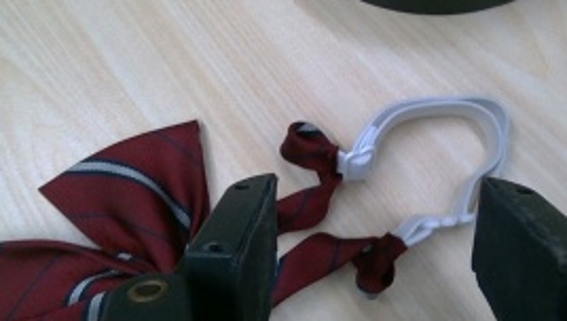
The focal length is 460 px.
From the lens, the spot at pixel <343, 165> is about 15.0 cm away.
The z-distance from the camera to the spot at pixel <68, 77> is 19.3 cm.
Measured in 3D, the distance from the spot at pixel <343, 165> to the spot at pixel <68, 77> is 11.8 cm.
The segment joining the spot at pixel <428, 72> and the spot at pixel <324, 45> has a length of 4.1 cm.
Between the spot at pixel <246, 186> and the spot at pixel <428, 72>, the greater distance from the camera belongs to the spot at pixel <428, 72>.
Looking through the camera, the spot at pixel <45, 129> is about 18.8 cm away.
